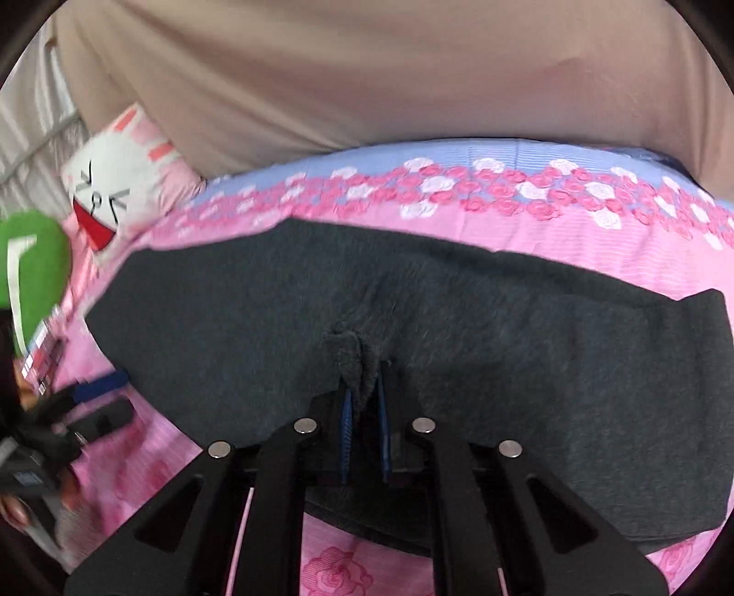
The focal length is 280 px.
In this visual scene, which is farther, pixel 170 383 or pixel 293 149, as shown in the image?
pixel 293 149

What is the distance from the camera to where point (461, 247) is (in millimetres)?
182

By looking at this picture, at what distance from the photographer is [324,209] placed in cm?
29.8

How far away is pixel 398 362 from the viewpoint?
0.145 metres

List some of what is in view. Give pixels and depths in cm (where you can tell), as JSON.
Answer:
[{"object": "sheet", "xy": [504, 156], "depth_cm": 29.0}, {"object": "pants", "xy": [504, 344], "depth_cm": 13.1}, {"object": "cartoon-face pillow", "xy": [119, 184]}]

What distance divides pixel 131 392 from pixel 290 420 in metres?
0.178

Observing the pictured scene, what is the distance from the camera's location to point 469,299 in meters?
0.156

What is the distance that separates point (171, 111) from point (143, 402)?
1.870 ft

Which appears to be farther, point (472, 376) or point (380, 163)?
point (380, 163)

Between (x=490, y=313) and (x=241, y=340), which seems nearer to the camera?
(x=490, y=313)

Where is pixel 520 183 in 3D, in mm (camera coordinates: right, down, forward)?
(166, -123, 249)

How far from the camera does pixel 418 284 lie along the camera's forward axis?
0.174 m

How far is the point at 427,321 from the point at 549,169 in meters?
0.263

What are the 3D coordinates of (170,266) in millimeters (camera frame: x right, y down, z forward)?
(-234, -38, 281)

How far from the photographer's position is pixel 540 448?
0.302 feet

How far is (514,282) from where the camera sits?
0.499 ft

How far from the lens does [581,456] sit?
0.268 feet

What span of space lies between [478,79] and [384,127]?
16.1 cm
